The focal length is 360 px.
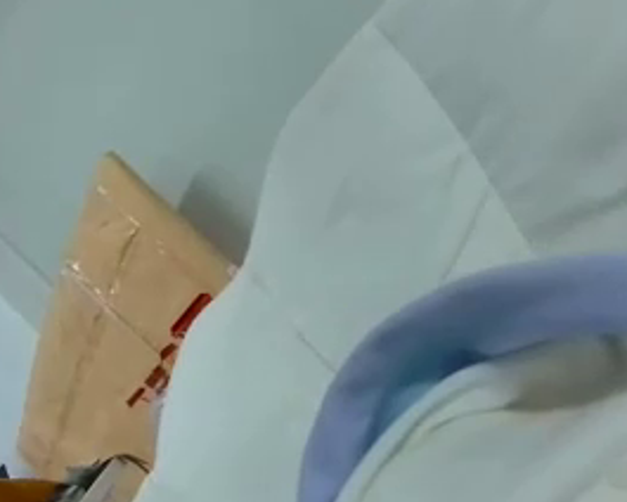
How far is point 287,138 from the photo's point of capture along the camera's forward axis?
363 mm

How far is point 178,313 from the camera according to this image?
1.064 metres

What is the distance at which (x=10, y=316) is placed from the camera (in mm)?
1404

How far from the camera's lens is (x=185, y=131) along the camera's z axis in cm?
119.8

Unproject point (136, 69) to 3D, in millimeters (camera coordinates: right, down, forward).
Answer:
(-596, -645, 1170)

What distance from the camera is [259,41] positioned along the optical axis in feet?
3.505

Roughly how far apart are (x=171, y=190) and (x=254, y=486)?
1.183 meters

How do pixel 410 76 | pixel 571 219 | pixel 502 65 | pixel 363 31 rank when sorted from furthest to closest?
pixel 363 31 → pixel 410 76 → pixel 502 65 → pixel 571 219

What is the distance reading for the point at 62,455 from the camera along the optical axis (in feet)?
5.188

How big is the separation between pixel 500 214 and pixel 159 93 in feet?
4.150

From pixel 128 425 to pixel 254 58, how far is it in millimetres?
1469

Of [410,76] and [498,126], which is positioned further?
[410,76]

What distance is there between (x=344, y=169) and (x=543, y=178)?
0.146 m

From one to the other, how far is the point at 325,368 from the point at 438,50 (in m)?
0.259

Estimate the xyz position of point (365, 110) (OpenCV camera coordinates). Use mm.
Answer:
(39, -112, 284)

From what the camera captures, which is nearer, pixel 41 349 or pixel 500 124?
pixel 500 124

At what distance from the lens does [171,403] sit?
0.365m

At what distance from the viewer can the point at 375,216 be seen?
259mm

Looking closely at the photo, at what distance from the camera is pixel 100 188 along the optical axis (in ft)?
3.339

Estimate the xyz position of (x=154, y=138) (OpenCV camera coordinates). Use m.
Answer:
(-0.545, -0.409, 1.229)

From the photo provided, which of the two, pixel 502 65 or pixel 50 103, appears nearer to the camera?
pixel 502 65

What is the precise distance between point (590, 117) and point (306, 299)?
237mm

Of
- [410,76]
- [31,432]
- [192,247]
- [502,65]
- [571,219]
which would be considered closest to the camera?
[571,219]
